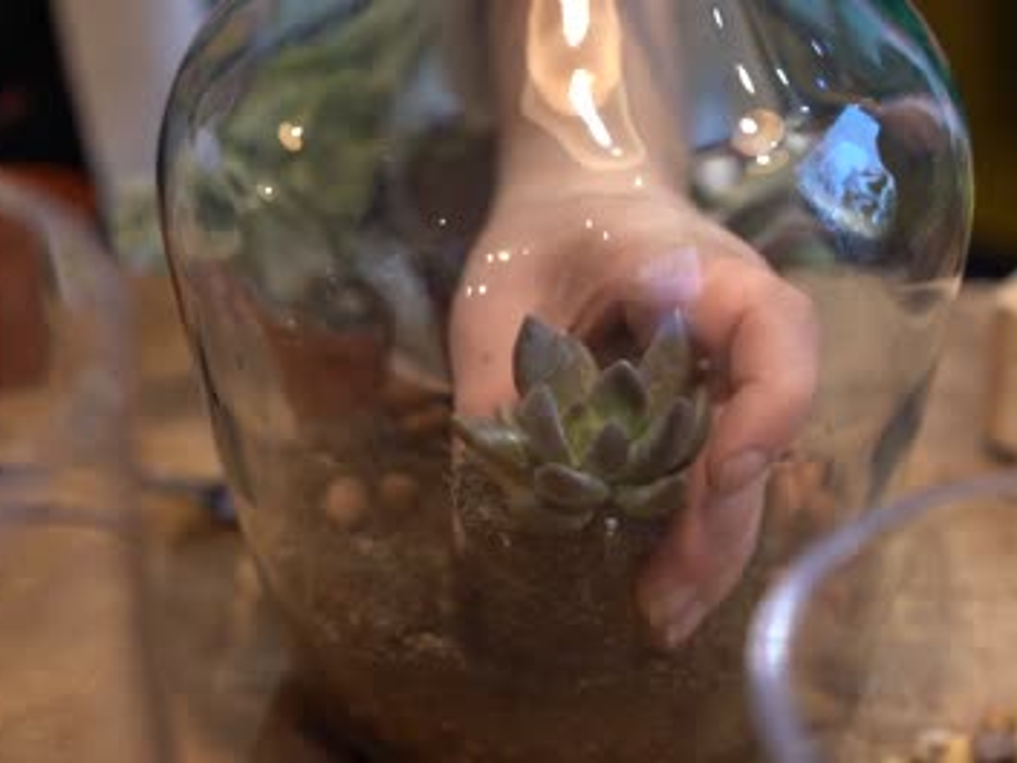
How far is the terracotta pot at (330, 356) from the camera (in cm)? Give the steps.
Endpoints: (323, 277), (324, 419)
Physical size ≈ 3.4 cm
Apparent size = √((324 − 323)² + (419 − 277)²) = 142 px
Focal length ≈ 1550 px
Distance from the camera = focal length × physical size / apparent size = 1550 × 3.4 / 142 = 37.1 cm
